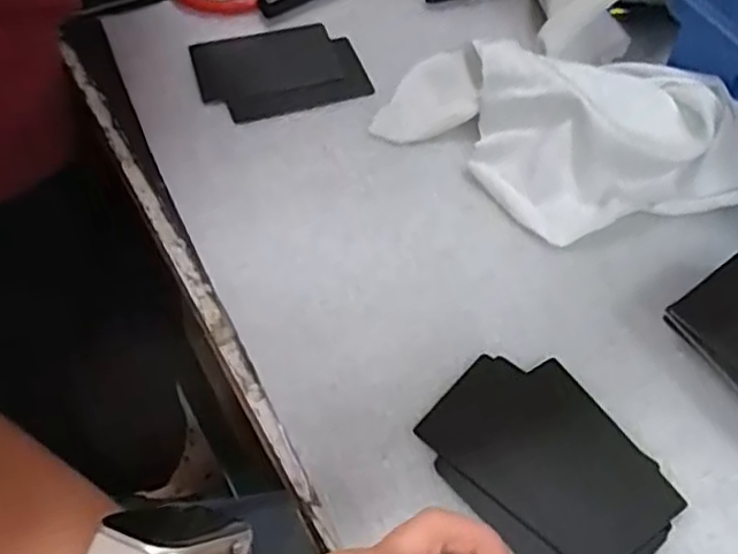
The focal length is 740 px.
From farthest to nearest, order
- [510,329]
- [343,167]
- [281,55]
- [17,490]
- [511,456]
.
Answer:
1. [281,55]
2. [343,167]
3. [510,329]
4. [511,456]
5. [17,490]

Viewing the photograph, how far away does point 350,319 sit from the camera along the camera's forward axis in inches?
13.94

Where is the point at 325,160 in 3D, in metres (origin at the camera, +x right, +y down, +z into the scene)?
(-0.024, -0.063, 0.411)

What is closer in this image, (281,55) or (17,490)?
(17,490)

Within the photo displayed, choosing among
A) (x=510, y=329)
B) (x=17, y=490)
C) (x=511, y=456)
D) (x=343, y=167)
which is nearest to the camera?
(x=17, y=490)

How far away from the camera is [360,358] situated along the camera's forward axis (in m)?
0.344

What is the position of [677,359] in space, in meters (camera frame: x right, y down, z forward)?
(0.144, 0.039, 0.344)

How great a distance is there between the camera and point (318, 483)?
31.0 cm

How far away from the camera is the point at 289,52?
45.9 centimetres

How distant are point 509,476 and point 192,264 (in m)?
0.186

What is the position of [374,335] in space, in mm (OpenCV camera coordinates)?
(3, 28, 350)

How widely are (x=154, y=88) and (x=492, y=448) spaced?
281mm

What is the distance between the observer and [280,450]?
0.322 metres

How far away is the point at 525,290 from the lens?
367 mm

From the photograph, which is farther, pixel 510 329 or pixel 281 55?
pixel 281 55

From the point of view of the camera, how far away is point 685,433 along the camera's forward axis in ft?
1.065

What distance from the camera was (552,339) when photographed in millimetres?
351

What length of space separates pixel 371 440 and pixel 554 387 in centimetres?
8.7

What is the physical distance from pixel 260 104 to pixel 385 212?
102 millimetres

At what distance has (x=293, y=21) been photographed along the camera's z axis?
475 millimetres

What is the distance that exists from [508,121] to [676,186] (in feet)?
0.310

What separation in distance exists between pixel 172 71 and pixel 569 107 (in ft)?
0.746
